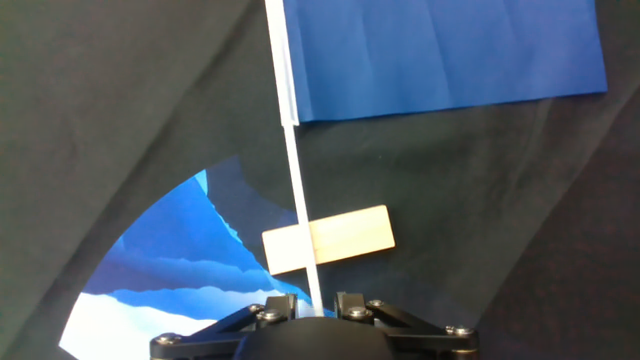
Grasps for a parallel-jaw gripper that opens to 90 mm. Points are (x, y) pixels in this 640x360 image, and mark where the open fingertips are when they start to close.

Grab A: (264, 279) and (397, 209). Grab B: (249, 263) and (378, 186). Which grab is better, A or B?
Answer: A

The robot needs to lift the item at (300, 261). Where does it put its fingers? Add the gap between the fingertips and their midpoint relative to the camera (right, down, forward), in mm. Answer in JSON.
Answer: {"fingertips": [[301, 190], [349, 276]], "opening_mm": 59, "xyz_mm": [2, 34, 270]}

